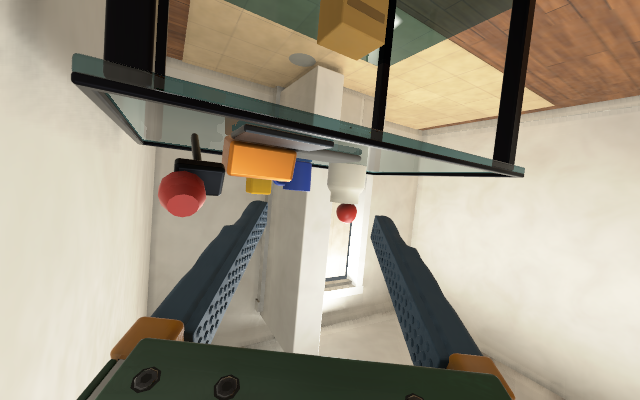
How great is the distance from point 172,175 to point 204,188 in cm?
2.0

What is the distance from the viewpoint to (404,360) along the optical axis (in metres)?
2.595

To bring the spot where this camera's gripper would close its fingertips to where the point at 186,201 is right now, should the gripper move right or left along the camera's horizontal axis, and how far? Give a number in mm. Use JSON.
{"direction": "left", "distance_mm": 83}

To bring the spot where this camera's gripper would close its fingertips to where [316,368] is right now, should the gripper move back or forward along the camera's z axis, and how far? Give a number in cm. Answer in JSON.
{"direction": "back", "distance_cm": 11.3}

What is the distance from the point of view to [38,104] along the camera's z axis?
0.669 ft

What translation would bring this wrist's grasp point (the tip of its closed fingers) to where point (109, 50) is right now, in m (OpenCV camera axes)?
(-0.160, -0.127, 0.027)

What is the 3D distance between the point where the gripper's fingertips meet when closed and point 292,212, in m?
1.937

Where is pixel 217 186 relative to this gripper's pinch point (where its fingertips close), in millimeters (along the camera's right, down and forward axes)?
(-74, -23, 16)

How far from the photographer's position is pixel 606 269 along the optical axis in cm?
209.3

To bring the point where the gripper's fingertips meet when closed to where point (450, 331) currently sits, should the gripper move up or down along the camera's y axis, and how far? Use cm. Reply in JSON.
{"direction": "down", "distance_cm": 2.9}

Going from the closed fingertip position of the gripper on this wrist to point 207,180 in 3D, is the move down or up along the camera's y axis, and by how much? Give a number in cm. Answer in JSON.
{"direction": "up", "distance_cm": 2.7}

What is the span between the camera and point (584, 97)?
2.103 meters

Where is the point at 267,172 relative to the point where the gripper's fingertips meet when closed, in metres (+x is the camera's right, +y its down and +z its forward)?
(-0.074, -0.052, 0.193)

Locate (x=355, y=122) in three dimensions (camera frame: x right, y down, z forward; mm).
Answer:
(334, -729, 2410)

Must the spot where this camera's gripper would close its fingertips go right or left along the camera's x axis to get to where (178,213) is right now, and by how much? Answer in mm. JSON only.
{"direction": "left", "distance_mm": 90}

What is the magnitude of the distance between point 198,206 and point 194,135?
93mm

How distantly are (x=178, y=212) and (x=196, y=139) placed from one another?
0.086 m

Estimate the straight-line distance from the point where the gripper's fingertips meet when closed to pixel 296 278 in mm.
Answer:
1905

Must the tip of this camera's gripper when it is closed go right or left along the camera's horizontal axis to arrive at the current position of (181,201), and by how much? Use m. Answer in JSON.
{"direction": "left", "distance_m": 0.086}

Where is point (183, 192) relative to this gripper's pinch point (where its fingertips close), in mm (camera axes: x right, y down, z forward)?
(-84, -18, -11)
